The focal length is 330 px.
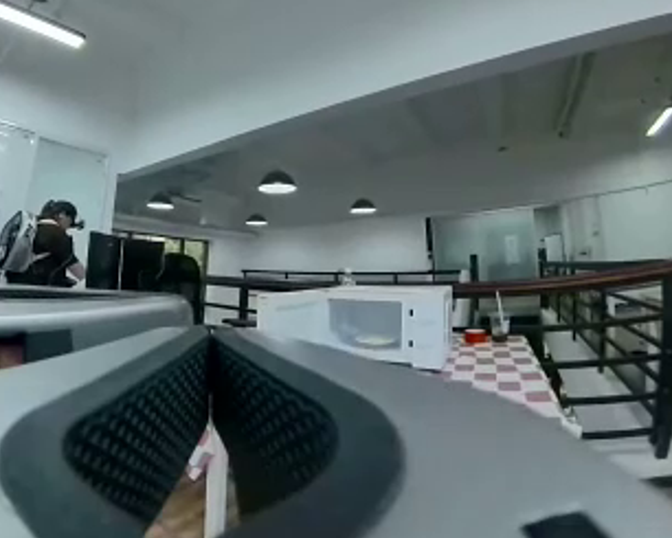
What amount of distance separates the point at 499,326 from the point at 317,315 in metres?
0.83

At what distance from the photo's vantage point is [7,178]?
210.5 centimetres

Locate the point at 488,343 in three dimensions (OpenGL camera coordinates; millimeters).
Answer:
(661, -334, -1521)

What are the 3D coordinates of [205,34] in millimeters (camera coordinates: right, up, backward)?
(-1216, 2394, -2635)

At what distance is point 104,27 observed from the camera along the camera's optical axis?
91.60 inches

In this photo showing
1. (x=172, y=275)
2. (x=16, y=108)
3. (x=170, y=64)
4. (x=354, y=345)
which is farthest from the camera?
(x=170, y=64)

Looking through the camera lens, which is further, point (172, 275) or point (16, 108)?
point (16, 108)

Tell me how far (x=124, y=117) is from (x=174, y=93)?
3.176ft

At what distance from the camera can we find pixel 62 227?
5.347ft

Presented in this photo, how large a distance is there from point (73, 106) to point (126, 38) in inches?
41.44

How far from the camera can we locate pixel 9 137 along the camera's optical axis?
2.04 metres

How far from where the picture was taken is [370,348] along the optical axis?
50.01 inches

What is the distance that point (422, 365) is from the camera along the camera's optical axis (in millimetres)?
1178

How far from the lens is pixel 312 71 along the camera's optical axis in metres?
2.13

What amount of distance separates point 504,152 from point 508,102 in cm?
122.5

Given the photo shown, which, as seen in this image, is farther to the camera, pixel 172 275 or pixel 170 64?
pixel 170 64

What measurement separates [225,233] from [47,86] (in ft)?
16.40

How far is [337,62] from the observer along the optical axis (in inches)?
80.77

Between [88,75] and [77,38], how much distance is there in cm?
139.9

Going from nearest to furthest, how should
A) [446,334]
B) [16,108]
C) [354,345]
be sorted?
[446,334] → [354,345] → [16,108]

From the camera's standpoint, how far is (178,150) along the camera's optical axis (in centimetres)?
279.3

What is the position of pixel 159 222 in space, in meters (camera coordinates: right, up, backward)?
(-3.371, 0.779, -5.771)

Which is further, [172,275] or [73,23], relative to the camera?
[73,23]
